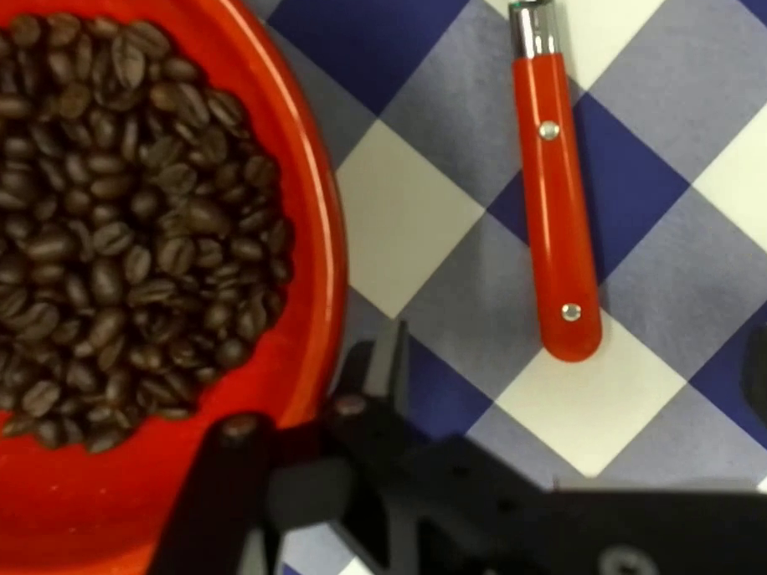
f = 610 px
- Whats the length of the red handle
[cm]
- 8.4 cm
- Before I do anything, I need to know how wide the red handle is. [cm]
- 1.6 cm
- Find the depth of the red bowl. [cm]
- 16.4 cm
